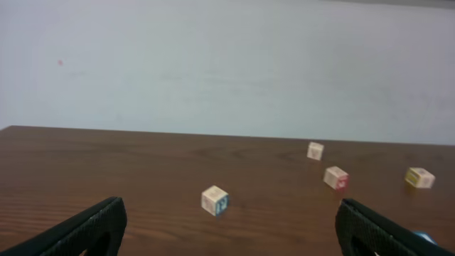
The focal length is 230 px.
Q1. Is a gripper opening of 9 centimeters wide enough to fit around the cube @ (335, 175)? True or false?
A1. true

Q2. Toward which side of the frame must the block @ (215, 196) be moved to get to the cube @ (335, 175)? Say left or right.
A2. right

Q3. Looking at the gripper camera image, is the block @ (215, 196) narrower than 8 centimeters? True or false?
A3. true

